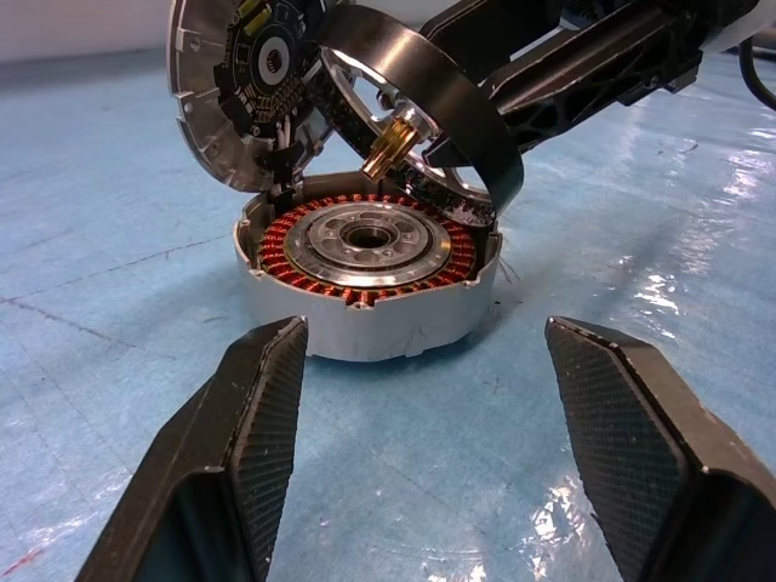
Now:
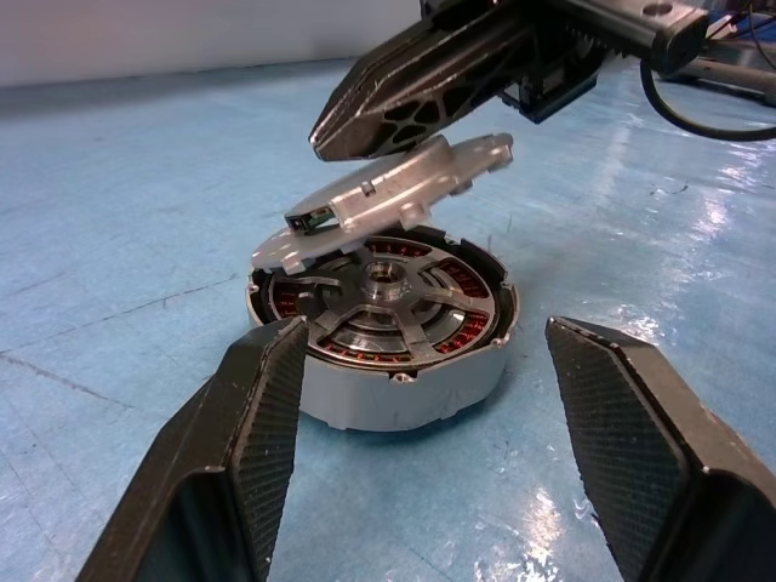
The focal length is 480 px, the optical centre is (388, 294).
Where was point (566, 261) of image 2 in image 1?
[567, 216]
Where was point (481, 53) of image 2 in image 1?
moved
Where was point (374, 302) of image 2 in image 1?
moved
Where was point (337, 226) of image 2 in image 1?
moved
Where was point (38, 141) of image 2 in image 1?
[47, 110]
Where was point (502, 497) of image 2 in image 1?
[490, 427]
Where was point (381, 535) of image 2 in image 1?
[369, 459]
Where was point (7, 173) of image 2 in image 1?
[18, 141]
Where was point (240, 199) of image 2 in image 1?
hidden
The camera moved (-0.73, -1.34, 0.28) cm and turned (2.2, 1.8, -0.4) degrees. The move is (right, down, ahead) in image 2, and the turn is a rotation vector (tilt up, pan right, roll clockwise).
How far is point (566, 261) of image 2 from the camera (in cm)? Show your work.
Match in image 1: (567, 216)
Lens distortion: small
Corrected for the turn = (567, 216) rotated by (-2.2, -1.8, 0.4) degrees = (550, 237)
Shift in y = 237 - 261 = -24 px
Pixels from centre = 237 - 294 = -57 px
Depth = (focal length · move down - pixels from centre · move ahead) / shift = (480 · (-1.34) - (-57) · 0.28) / (-24) = (-643.2 - (-15.96)) / (-24) = -627.24 / (-24) = 26.1 cm
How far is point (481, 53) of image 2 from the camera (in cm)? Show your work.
Match in image 1: it moved, so can't triangulate
Depth by eye ≈ 13.7 cm
